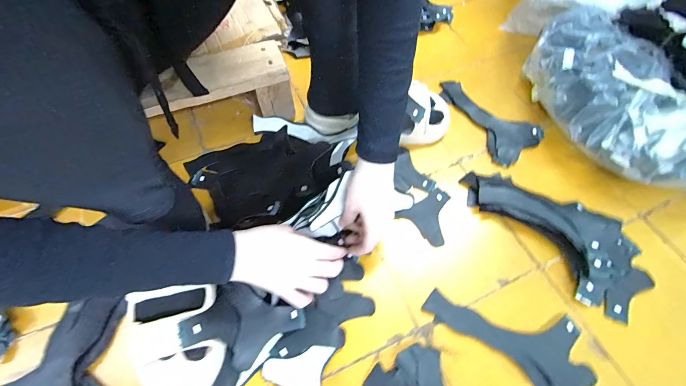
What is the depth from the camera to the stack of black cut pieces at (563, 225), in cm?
46.6
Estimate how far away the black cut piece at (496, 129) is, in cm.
58.6
